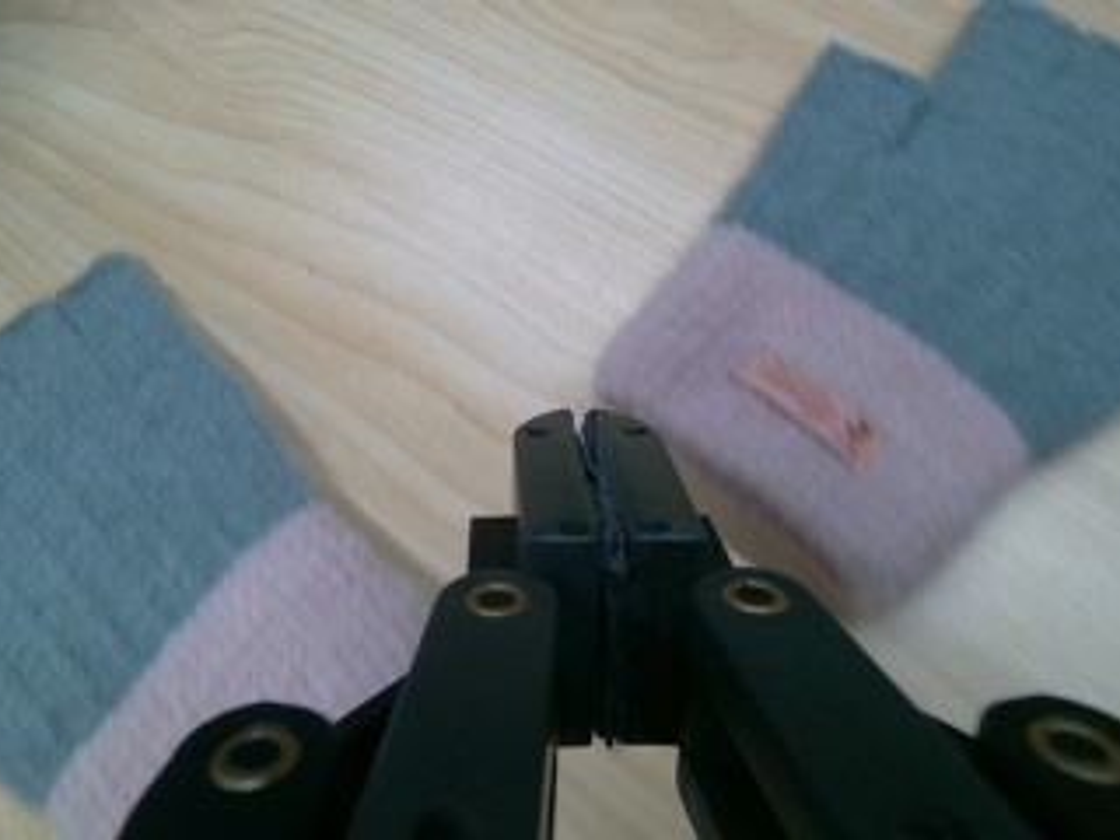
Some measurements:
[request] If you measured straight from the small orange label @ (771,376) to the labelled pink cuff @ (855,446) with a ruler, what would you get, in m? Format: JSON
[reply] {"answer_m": 0.023}
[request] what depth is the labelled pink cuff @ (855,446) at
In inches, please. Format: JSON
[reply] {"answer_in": 6.1}
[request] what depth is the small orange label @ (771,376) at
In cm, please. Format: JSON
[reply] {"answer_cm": 16.6}
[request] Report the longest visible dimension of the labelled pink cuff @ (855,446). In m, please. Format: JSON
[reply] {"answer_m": 0.086}
